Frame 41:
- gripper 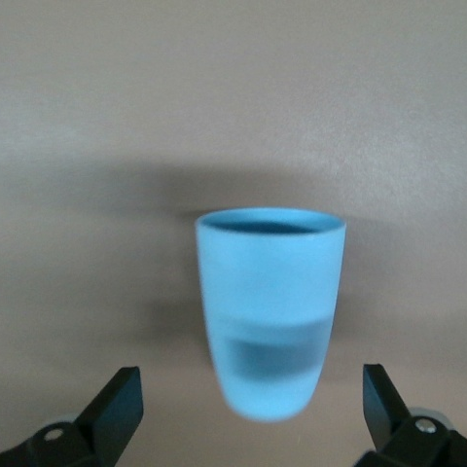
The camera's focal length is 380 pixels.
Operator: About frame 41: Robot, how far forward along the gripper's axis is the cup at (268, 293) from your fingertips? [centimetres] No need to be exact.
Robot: Estimated 1 cm.
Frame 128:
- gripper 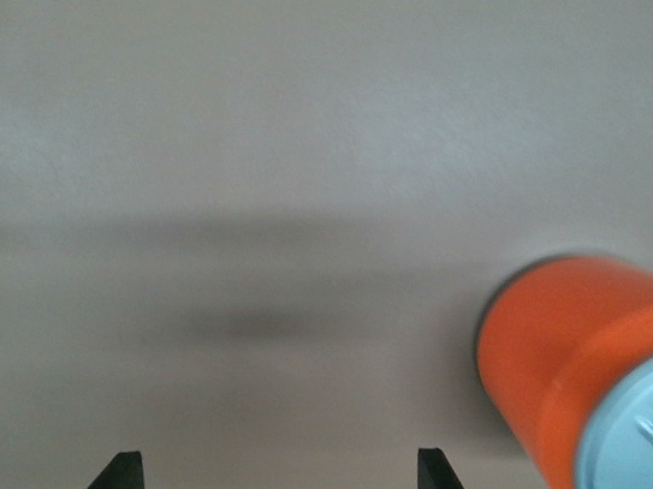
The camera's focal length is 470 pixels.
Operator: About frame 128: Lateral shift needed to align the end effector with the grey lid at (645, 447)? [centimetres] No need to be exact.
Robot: About 20 cm to the right.
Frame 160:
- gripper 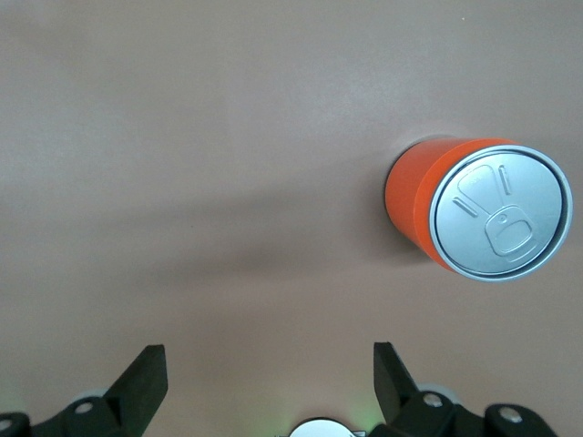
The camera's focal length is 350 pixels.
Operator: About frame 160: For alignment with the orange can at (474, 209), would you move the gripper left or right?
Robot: For the orange can at (474, 209), it's right.
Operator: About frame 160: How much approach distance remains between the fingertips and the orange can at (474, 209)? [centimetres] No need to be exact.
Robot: Around 25 cm to go.
